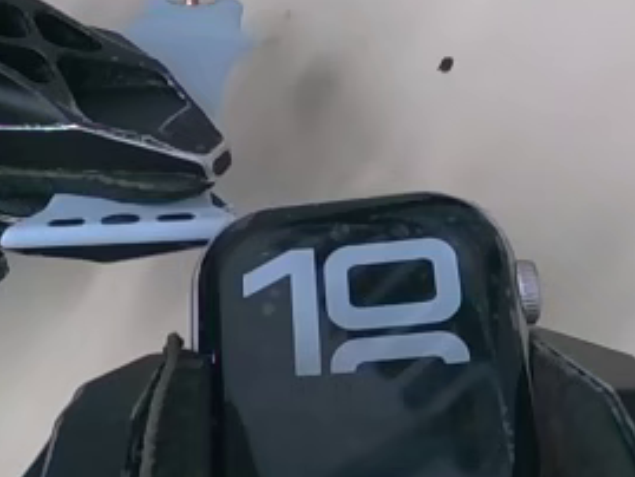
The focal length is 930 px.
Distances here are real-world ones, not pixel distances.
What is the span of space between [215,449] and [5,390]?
0.495 feet

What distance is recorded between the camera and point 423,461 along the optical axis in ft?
0.290

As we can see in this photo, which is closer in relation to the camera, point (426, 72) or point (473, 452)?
point (473, 452)

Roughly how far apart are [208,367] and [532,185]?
8.6 cm

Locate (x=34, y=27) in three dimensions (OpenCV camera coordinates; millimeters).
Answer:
(-40, -30, 129)

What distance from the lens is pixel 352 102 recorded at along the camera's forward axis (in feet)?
0.626

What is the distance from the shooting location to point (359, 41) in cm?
19.5

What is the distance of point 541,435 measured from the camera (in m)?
0.092

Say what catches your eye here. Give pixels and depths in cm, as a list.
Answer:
- strap [116, 216]: 12.3 cm

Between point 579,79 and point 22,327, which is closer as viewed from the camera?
point 579,79

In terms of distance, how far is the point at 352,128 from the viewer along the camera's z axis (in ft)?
0.618

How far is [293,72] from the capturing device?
203mm

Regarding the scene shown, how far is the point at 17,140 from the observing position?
0.396 ft

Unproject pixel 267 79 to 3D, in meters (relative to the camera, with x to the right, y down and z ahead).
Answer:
(-0.011, -0.035, 0.206)

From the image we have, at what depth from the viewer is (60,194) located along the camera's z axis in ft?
0.411

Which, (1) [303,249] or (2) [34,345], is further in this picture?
(2) [34,345]

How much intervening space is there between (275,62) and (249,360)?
0.407 ft
